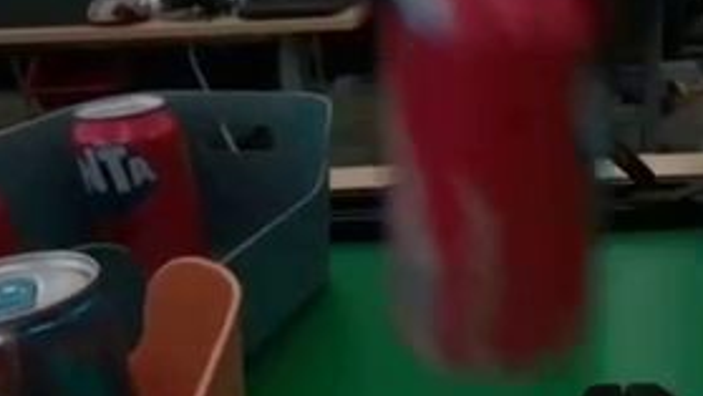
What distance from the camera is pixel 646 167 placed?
0.608 m

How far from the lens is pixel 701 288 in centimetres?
47.6

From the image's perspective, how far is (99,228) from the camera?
54.8 centimetres

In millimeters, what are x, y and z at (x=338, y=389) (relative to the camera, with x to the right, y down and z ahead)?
(-6, 101, 436)

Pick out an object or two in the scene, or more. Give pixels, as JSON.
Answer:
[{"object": "can", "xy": [485, 147]}]

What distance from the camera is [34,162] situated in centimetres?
53.5

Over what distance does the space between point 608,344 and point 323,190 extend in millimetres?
192

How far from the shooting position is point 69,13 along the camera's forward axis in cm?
256.2

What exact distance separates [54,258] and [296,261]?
20.1cm

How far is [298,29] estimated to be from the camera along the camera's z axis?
7.452 feet

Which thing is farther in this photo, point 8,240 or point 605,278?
point 605,278

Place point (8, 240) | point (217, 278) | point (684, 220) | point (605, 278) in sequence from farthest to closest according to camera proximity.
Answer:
1. point (684, 220)
2. point (605, 278)
3. point (8, 240)
4. point (217, 278)

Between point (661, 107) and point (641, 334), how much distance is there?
295.4 cm

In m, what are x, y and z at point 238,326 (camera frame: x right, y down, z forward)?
(-0.036, 0.042, 0.279)

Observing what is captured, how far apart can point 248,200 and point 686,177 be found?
0.328 m

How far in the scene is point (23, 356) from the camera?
260 millimetres

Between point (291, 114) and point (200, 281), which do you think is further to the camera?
point (291, 114)

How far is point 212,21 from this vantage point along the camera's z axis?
2.377 metres
